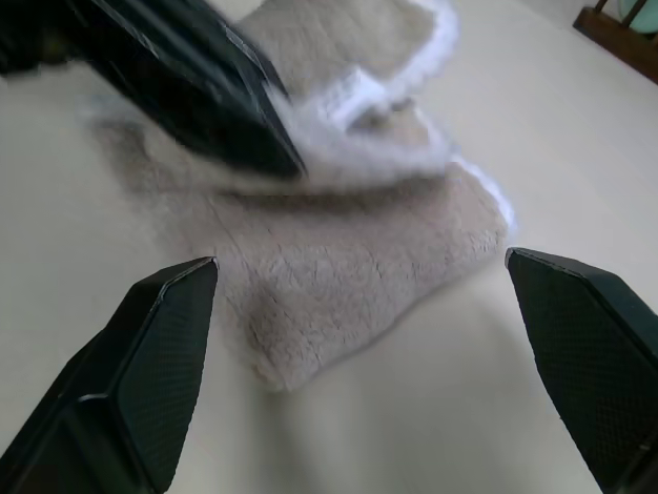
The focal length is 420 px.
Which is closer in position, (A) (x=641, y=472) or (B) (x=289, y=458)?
(A) (x=641, y=472)

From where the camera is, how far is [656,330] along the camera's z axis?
2.52 inches

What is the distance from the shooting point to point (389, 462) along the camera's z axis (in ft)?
0.406

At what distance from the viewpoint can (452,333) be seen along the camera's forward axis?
0.149 m

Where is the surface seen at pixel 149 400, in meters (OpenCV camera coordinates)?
(-0.028, 0.024, 0.064)

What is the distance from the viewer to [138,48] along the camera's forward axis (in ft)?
0.297

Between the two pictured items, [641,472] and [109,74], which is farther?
[109,74]

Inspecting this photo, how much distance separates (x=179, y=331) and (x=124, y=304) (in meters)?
0.011

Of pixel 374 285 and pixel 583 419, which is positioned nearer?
pixel 583 419

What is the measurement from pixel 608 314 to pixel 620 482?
0.084ft

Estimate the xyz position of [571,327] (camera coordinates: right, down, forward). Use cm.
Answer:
(4.5, 1.5, 7.8)

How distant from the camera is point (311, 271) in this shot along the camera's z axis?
0.141 m

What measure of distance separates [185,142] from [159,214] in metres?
0.061

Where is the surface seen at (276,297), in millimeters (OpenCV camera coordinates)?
(-17, 17, 137)

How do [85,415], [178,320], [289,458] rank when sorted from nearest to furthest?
[85,415] → [178,320] → [289,458]

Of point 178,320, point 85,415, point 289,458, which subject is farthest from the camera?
point 289,458

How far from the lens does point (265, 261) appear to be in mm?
141

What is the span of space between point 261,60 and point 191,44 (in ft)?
0.061

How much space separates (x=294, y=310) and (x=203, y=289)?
0.049 metres

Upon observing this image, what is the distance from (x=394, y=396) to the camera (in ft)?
0.442

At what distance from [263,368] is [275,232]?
4.7 cm

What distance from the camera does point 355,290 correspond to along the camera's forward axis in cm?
14.3

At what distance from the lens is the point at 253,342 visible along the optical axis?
0.434 feet
